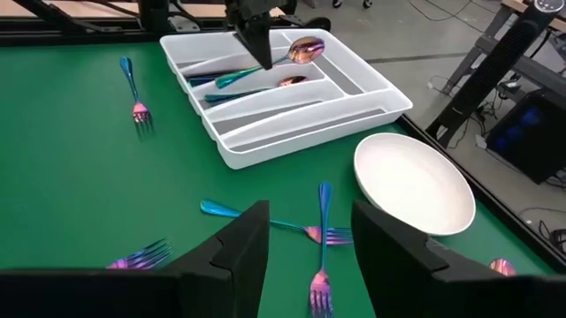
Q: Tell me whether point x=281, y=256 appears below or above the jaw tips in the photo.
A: Below
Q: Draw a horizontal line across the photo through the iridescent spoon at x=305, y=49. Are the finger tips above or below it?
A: Below
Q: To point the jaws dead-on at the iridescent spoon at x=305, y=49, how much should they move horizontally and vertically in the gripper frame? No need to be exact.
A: Right: 0.02 metres, up: 0.06 metres
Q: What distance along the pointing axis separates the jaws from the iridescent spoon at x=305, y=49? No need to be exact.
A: Roughly 0.39 metres
